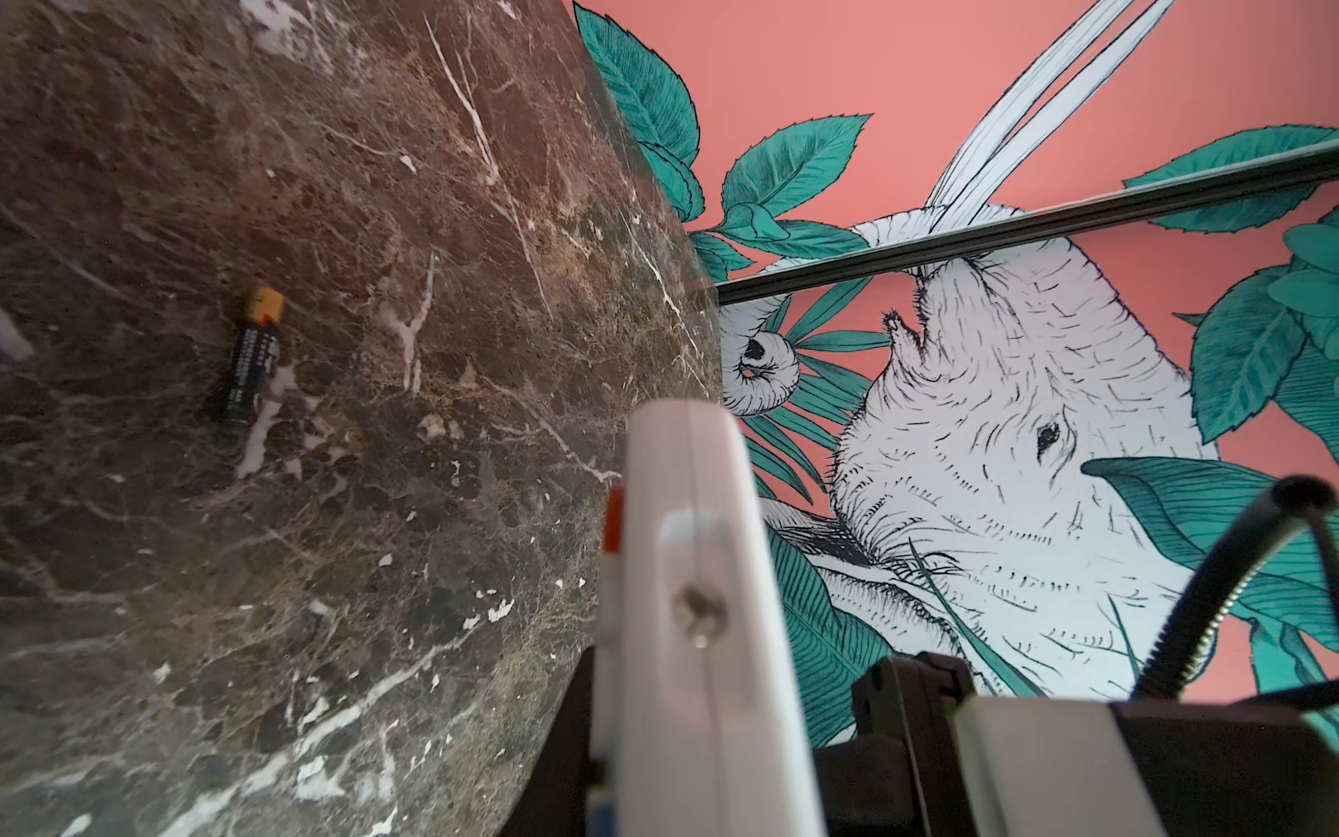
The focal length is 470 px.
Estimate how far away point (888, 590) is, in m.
0.725
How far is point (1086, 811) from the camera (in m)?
0.072
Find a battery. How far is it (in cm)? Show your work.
Location: (258, 326)
Edge pixels: (240, 423), (270, 288)
Size in the image = sqrt((270 - 240)^2 + (423 - 288)^2) = 138 px
Real size ≈ 4.4 cm
Depth = focal length * real size / size in the image = 470 * 4.4 / 138 = 15.0 cm
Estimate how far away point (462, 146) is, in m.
0.270
